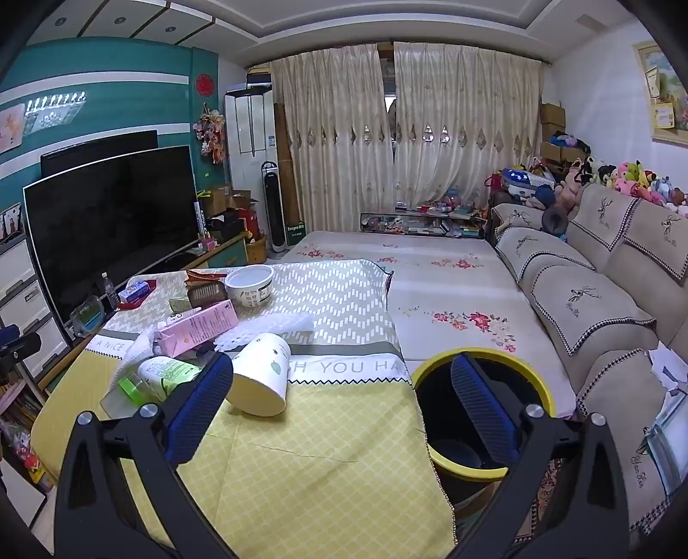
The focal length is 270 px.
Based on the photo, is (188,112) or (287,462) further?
(188,112)

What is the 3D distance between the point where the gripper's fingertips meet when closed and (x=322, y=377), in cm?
19.8

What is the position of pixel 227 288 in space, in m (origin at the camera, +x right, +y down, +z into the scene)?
(-0.196, 0.013, 0.428)

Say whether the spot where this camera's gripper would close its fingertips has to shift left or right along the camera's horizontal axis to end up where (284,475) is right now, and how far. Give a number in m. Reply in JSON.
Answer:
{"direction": "left", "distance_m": 0.054}

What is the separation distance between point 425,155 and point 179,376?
2.841 m

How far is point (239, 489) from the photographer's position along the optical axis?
0.570 feet

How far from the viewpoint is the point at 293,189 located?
111.20 inches

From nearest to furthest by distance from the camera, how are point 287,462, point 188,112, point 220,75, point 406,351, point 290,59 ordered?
point 287,462 < point 406,351 < point 188,112 < point 220,75 < point 290,59

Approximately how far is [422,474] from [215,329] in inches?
12.10

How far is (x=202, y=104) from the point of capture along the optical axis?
1889mm

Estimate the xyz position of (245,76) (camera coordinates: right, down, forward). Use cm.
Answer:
(-99.5, -213.2, 199.9)

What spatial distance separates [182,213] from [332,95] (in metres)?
1.948

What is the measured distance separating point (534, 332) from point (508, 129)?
7.193 ft

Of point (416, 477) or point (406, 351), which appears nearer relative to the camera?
point (416, 477)

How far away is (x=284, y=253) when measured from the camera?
2.562 meters

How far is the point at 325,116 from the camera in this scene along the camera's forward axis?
2.474m

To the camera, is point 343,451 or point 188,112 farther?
point 188,112

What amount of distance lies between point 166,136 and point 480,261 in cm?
276.8

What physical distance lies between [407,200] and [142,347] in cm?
282.0

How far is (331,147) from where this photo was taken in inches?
103.50

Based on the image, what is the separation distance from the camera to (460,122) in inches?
84.26

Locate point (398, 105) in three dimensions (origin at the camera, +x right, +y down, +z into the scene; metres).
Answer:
(0.592, -1.822, 2.249)

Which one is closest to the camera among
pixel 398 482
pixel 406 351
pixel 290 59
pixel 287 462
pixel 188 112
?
pixel 398 482

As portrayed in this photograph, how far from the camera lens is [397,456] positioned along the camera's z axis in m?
0.208

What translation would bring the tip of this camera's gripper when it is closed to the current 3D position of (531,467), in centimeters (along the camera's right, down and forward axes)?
(4.5, 0.9, -9.0)

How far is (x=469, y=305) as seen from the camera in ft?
4.291

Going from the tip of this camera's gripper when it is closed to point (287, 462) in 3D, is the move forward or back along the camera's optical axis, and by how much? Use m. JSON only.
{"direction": "forward", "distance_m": 0.076}
